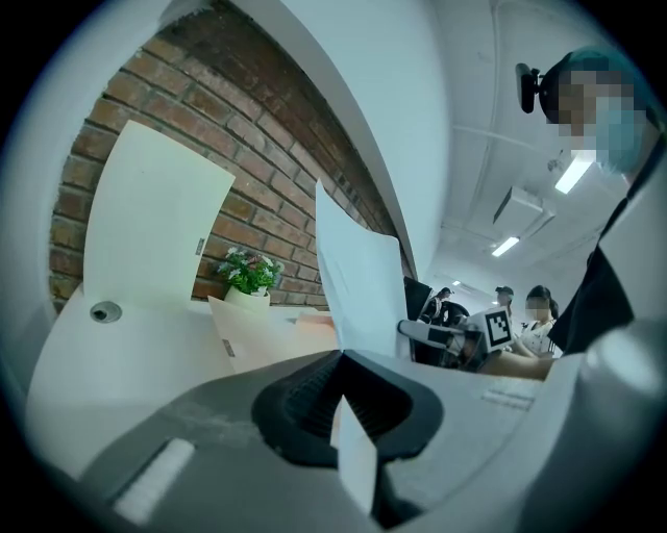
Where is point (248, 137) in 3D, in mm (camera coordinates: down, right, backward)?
(-327, -220, -288)

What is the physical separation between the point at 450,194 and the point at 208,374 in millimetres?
3652

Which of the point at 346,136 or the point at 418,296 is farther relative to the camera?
the point at 418,296

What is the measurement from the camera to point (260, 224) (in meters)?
0.417

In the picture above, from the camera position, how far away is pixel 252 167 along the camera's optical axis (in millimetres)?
333

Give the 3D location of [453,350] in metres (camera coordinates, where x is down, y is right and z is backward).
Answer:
(0.125, 0.181, -0.197)

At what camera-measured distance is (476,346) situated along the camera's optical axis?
176 mm

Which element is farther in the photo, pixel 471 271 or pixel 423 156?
pixel 471 271

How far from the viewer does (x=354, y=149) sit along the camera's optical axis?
566 millimetres

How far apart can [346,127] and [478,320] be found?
63.6 cm

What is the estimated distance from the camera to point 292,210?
484 mm

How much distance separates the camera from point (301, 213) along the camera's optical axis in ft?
1.697

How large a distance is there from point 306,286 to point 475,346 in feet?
2.019

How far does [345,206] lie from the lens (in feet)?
2.221

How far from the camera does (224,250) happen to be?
14.25 inches

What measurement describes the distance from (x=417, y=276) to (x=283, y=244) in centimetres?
266.1

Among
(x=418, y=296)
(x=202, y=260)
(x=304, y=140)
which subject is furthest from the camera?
(x=418, y=296)
